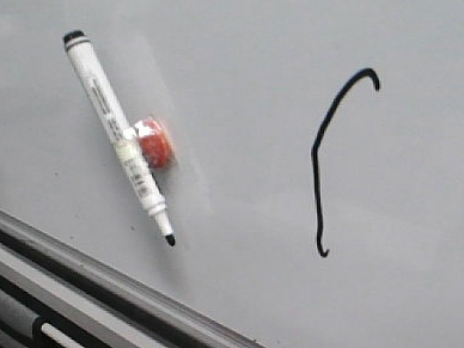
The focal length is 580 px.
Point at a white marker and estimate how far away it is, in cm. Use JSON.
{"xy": [79, 50], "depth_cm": 33.8}
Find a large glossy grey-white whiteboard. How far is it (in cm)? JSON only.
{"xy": [449, 305], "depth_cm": 25.9}
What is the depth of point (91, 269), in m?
0.46
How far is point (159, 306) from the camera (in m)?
0.41
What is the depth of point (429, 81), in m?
0.23
